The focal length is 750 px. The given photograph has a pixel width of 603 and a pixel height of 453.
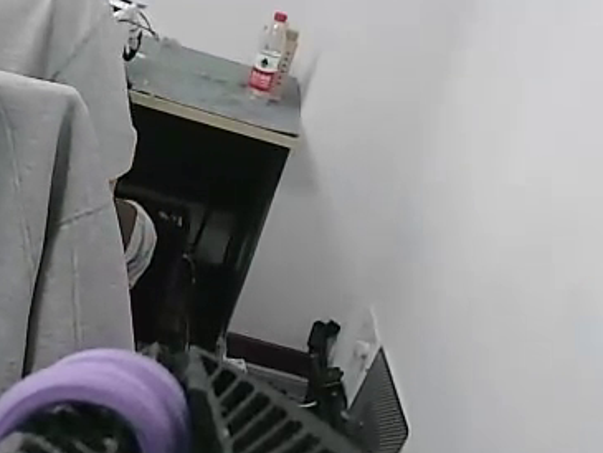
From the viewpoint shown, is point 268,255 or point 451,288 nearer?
point 451,288

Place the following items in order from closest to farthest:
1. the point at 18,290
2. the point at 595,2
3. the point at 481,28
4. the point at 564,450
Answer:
the point at 18,290, the point at 564,450, the point at 595,2, the point at 481,28

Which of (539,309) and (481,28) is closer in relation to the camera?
(539,309)

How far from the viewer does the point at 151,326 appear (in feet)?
6.561

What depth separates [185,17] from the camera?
1.945 m

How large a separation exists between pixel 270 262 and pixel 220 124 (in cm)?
46.6

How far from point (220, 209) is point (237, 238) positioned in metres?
0.093

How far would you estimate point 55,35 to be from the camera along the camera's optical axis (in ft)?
2.839

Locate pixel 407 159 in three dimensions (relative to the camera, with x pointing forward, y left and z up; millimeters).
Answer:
(1834, -252, 161)

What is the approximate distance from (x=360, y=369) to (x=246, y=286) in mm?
455

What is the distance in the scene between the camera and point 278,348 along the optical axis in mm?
2033

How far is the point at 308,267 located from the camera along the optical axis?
1.972m

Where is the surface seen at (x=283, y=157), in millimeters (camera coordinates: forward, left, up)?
(1880, 46, 172)

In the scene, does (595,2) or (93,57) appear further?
(595,2)

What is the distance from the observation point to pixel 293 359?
79.86 inches

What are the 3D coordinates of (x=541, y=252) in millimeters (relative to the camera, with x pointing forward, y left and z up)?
(1066, -326, -35)

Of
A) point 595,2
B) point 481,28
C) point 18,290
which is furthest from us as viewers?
point 481,28

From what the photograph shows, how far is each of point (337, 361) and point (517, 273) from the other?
861 mm

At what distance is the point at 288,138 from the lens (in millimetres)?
1690

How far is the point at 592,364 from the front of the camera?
2.890 ft

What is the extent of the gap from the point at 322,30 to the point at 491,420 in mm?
1085

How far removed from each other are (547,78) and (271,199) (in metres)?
0.860

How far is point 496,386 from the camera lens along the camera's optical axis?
108.8 centimetres
